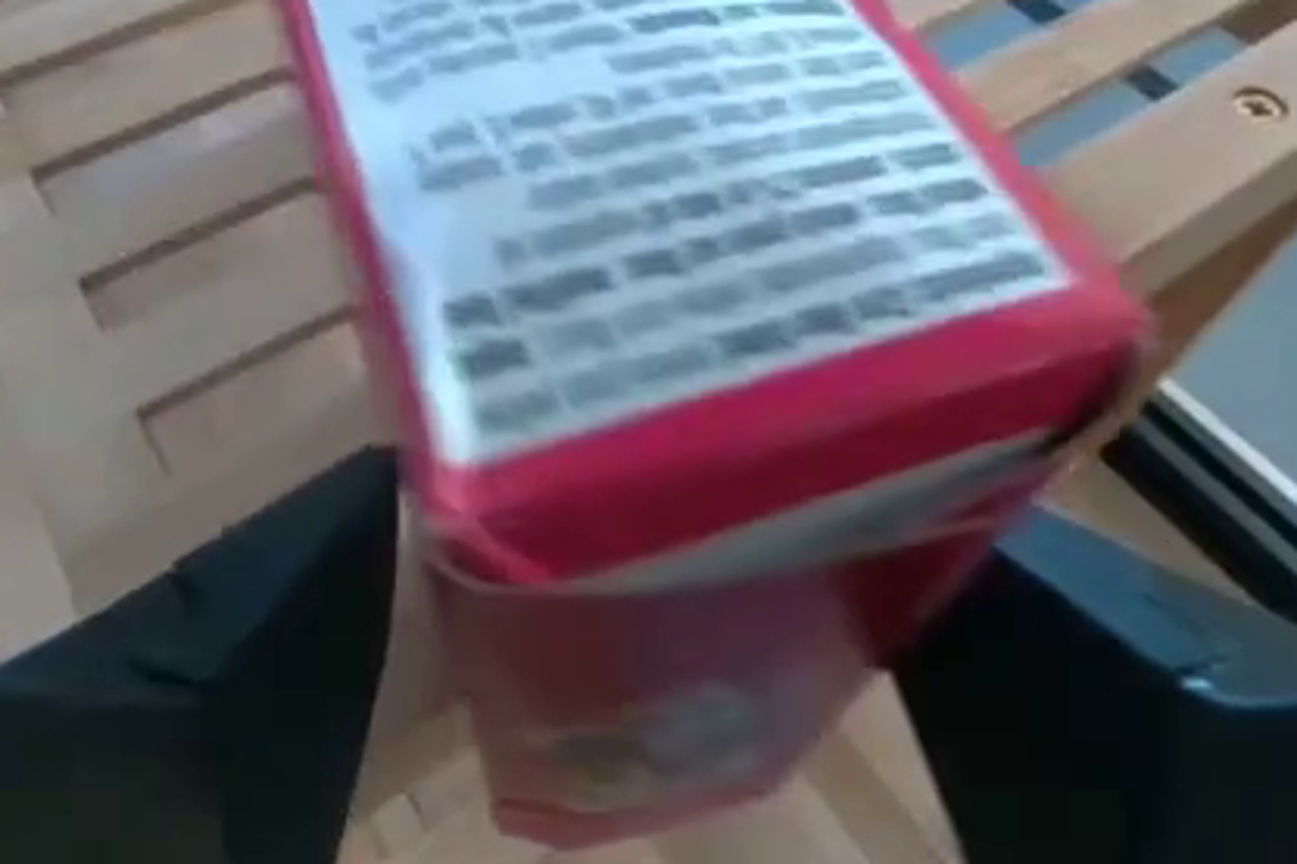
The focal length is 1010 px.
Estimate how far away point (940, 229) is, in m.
0.060
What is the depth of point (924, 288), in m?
0.058
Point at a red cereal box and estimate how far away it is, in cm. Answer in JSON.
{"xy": [759, 329], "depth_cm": 5.7}
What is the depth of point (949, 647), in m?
0.083
